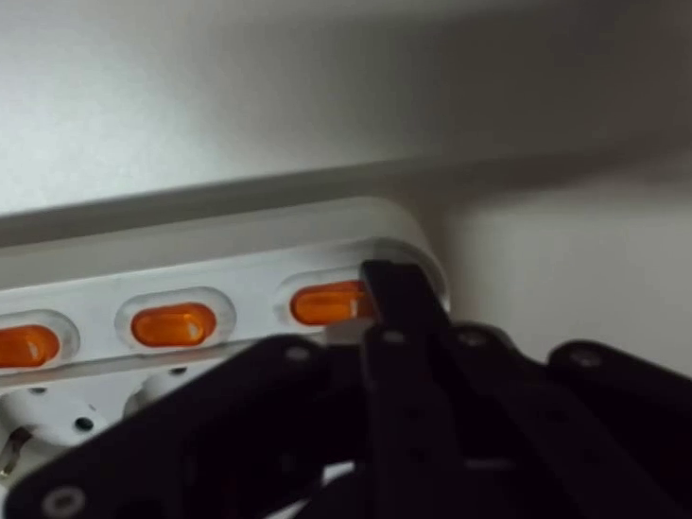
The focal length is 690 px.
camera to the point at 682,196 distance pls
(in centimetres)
about 21.8 centimetres
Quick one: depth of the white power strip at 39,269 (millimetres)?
about 174 millimetres
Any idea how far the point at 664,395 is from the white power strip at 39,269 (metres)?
about 0.143 metres
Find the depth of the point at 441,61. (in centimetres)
about 18.8 centimetres
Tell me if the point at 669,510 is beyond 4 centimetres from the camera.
yes
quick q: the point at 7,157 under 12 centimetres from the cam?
no
